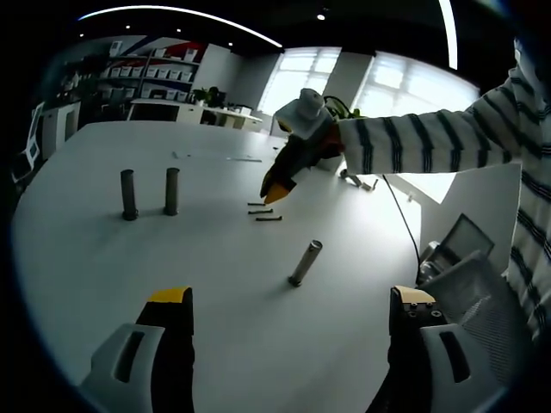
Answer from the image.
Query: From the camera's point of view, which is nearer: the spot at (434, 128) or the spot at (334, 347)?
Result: spot at (334, 347)
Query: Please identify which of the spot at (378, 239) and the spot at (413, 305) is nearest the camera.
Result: spot at (413, 305)
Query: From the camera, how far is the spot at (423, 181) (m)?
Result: 1.861
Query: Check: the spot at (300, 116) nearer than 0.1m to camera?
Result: no
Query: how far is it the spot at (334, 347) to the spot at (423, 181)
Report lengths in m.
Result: 2.464
